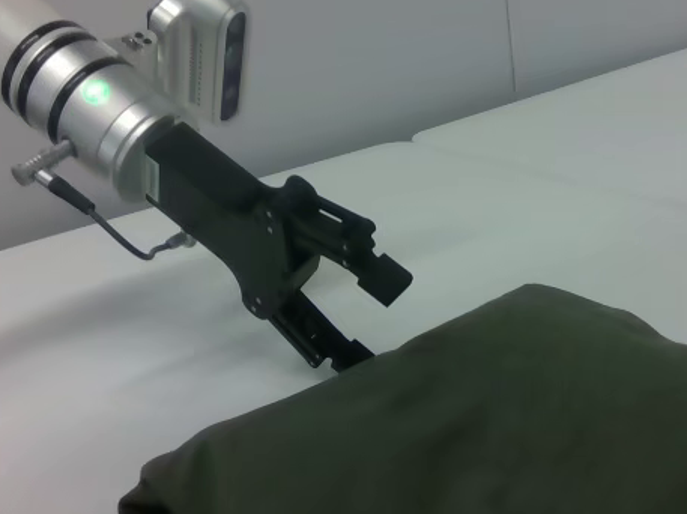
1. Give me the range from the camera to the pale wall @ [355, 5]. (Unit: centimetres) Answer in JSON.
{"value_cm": 100.0}
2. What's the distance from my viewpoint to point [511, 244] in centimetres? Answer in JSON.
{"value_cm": 64.3}
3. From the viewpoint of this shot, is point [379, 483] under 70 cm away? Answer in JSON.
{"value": true}
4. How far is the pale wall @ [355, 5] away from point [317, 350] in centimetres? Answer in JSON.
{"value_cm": 59.2}
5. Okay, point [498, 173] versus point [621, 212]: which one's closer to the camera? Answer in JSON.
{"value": "point [621, 212]"}
